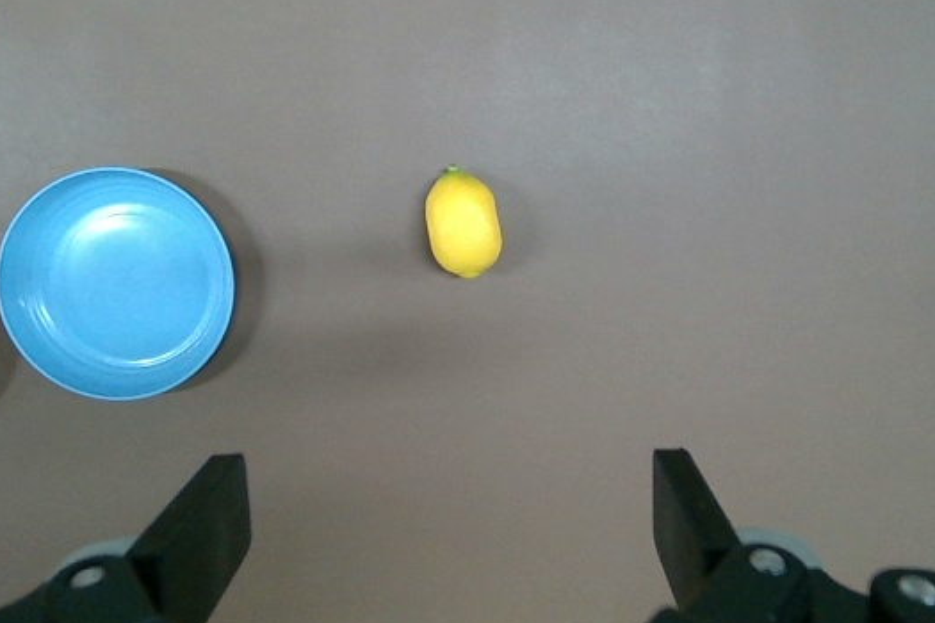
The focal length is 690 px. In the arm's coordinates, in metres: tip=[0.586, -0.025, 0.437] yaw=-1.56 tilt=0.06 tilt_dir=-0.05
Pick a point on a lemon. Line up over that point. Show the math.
Lemon: pixel (463, 228)
Spot straight below the gripper: (477, 257)
Error right in the picture ~ -0.010 m
Error up in the picture ~ 0.023 m
Picture right, in the arm's axes = (cos(yaw), sin(yaw)) = (cos(-1.56), sin(-1.56)) = (0.011, -1.000)
Picture up, in the arm's axes = (-sin(yaw), cos(yaw)) = (1.000, 0.011)
Move = error right * picture right + error up * picture up = -0.010 * (0.011, -1.000) + 0.023 * (1.000, 0.011) = (0.023, 0.010) m
New position = tip + move = (0.586, -0.025) + (0.023, 0.010) = (0.609, -0.015) m
Length of the move = sqrt(0.023**2 + 0.010**2) = 0.025 m
Lined up to begin with (within 0.02 m)? 0.025 >= 0.02, so no
